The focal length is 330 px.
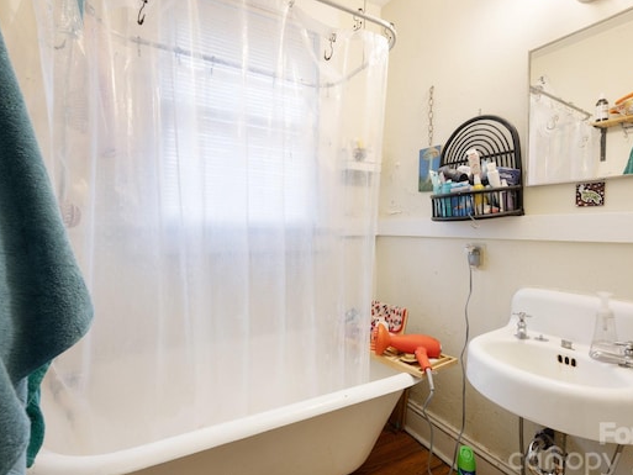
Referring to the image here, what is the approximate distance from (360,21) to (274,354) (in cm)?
141

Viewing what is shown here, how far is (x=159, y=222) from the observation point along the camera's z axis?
1.10m

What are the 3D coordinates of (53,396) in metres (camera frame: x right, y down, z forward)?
(-0.75, 0.46, 1.00)

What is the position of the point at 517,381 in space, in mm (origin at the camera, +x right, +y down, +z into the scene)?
(526, 375, 844)

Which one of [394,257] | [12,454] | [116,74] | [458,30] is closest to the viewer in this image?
[12,454]

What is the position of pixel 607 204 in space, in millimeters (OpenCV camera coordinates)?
(963, -110, 1044)

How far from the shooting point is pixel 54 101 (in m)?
0.96

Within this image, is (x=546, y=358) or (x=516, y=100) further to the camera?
(x=516, y=100)

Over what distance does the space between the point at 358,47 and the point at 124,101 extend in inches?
35.8

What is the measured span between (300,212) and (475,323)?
94cm

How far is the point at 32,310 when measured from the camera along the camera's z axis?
423 mm

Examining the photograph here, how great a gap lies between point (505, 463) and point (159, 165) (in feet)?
5.70

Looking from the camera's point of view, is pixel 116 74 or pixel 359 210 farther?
pixel 359 210

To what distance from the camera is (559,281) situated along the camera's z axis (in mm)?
1182

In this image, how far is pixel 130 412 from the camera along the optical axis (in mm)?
1150

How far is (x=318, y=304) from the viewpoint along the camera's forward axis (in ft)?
4.44

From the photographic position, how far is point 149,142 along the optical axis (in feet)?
3.52

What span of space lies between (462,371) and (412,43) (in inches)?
69.1

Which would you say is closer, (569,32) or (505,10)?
(569,32)

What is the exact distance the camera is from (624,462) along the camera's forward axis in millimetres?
1008

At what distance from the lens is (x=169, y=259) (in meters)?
1.14

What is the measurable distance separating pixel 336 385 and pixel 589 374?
0.88 m

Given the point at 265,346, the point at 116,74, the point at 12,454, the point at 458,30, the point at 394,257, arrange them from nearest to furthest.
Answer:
the point at 12,454
the point at 116,74
the point at 265,346
the point at 458,30
the point at 394,257
